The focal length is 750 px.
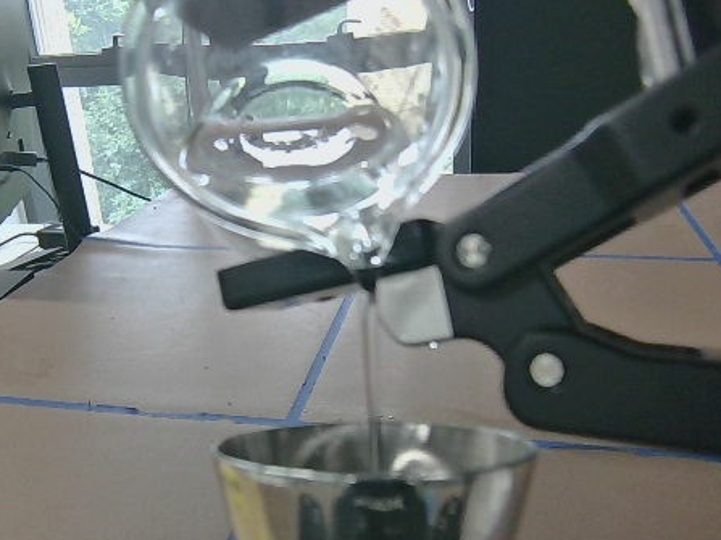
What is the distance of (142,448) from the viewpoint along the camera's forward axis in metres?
0.556

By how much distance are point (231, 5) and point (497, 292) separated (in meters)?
0.072

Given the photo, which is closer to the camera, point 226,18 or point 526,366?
point 526,366

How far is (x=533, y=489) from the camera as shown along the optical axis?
0.502m

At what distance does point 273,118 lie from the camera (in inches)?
5.80

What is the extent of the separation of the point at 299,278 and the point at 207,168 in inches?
1.15

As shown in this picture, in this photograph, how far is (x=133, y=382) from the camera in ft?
2.136

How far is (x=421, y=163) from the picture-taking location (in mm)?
140

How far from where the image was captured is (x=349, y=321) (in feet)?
2.504

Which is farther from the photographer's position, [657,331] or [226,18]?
[657,331]

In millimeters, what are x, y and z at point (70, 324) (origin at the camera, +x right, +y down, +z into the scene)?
(-307, 58, 773)

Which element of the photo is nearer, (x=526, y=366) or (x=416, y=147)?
(x=526, y=366)

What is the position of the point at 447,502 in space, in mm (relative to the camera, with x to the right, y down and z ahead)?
(15, 41, 131)

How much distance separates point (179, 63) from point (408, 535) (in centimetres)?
9.7

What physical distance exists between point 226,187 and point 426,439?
0.090 meters

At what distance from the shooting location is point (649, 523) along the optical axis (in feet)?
1.539

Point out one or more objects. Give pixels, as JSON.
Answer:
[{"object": "clear glass cup", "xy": [295, 89]}, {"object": "thin clear stream", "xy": [368, 355]}]

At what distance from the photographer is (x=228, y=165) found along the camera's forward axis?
0.478ft
